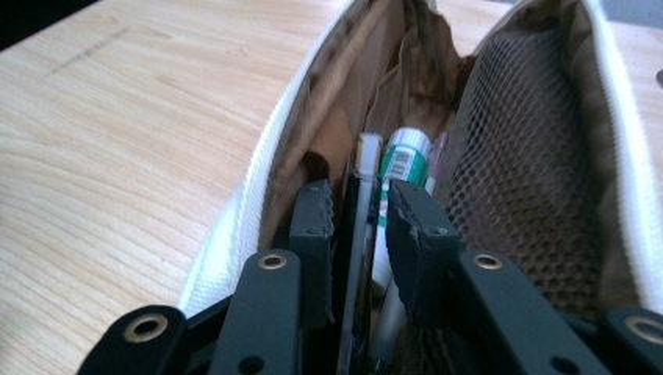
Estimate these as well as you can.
**Question:** depth of the spot at pixel (310, 38)
**Answer:** 309 mm.

**Question:** Which of the two, the spot at pixel (291, 46) or the spot at pixel (19, 188), is further from the camera?
**Answer:** The spot at pixel (291, 46).

**Question:** So how far is the spot at pixel (107, 296) from the spot at pixel (19, 188)?
**Answer:** 110 mm.

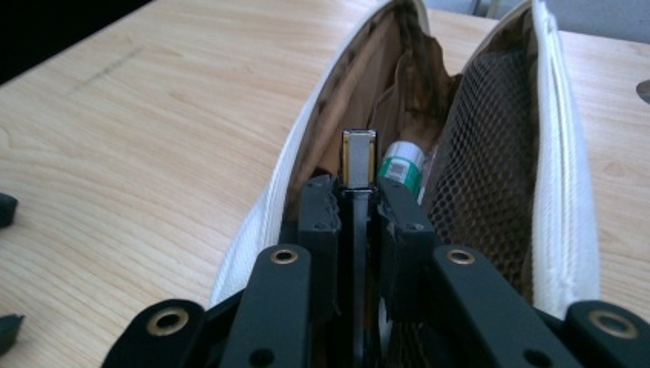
**Question:** depth of the green-and-white tube @ (402, 167)
**Answer:** 198 mm.

**Question:** Which of the two, the spot at pixel (115, 204) or the spot at pixel (292, 57), is further from the camera?
**Answer:** The spot at pixel (292, 57).

**Question:** So how far is the spot at pixel (597, 25) from the green-and-white tube @ (402, 167)?
**Answer:** 1932 mm.

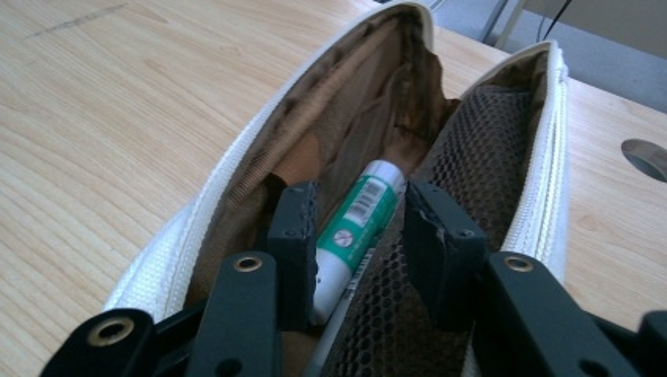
**Question:** depth of the spot at pixel (559, 313)
**Answer:** 57 mm.

**Question:** Which of the two, the spot at pixel (663, 255) or the grey disc @ (648, 157), is further from the camera?
**Answer:** The grey disc @ (648, 157).

**Question:** So how far is the green-and-white tube @ (370, 195) from the grey disc @ (648, 157)?
**Answer:** 275 mm.

